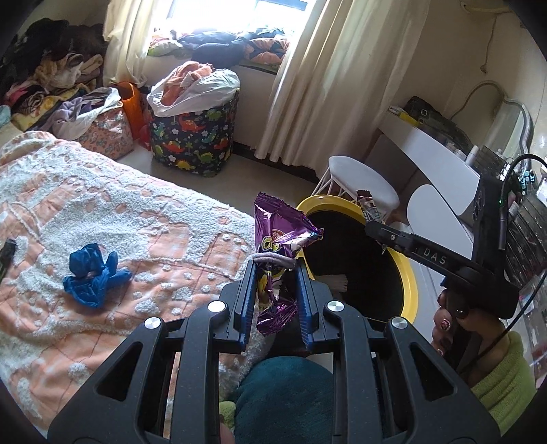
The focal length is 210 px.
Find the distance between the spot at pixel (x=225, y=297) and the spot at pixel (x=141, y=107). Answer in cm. Approximately 163.3 cm
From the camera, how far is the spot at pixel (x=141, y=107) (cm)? Approximately 114.3 cm
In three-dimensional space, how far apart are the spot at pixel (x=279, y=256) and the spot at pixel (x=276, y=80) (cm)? Approximately 119.4 cm
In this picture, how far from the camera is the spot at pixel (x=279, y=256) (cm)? Approximately 10.7 cm
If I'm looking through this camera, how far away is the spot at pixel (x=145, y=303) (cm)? Approximately 17.2 cm
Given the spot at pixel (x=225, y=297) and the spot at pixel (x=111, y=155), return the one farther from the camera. The spot at pixel (x=111, y=155)
